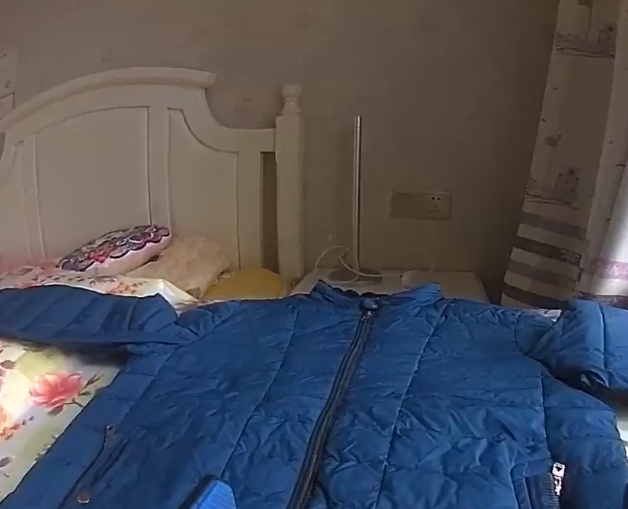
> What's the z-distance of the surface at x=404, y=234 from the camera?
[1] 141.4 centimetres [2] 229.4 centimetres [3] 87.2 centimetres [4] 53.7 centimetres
1
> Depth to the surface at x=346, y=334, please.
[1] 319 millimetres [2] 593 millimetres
2
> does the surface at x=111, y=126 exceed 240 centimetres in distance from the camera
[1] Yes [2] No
2
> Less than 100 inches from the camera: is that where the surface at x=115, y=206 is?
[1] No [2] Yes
2
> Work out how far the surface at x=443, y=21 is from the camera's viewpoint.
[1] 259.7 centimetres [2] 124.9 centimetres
2
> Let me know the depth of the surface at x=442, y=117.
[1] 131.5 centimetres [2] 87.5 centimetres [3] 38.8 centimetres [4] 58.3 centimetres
1
